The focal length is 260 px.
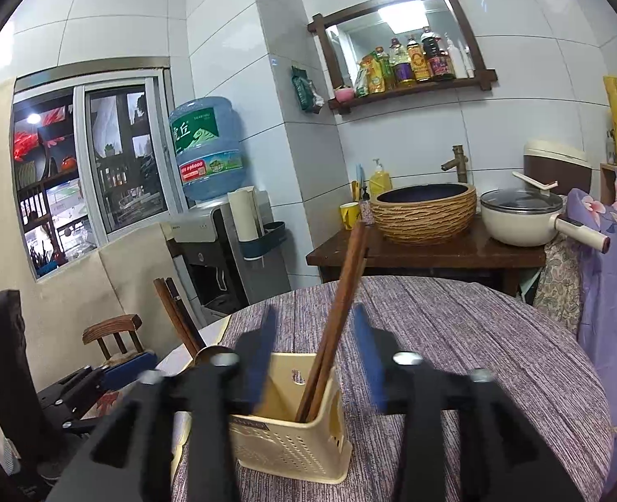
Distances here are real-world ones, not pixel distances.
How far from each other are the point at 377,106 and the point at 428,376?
3.807 feet

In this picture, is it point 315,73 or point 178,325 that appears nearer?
point 178,325

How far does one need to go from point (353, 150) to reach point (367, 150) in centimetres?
6.9

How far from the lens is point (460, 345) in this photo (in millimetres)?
327

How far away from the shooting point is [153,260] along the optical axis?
35.38 inches

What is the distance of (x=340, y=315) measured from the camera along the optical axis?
0.567ft

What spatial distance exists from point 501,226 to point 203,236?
3.021ft

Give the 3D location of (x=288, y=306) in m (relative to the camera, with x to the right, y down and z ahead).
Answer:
(-0.048, 0.129, 0.580)

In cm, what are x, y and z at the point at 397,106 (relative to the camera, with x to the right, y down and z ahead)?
(38.1, -62.5, 92.4)

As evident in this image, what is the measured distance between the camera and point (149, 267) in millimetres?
883

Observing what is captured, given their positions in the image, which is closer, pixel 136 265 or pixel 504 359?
pixel 504 359

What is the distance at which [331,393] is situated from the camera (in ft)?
0.53

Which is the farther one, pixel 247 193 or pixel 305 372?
pixel 247 193

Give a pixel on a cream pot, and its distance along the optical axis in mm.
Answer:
(521, 222), 472 mm

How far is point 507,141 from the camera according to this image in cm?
72.2

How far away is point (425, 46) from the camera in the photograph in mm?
664

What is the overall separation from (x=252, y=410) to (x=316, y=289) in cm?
56.1

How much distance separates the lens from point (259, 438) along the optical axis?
6.25 inches
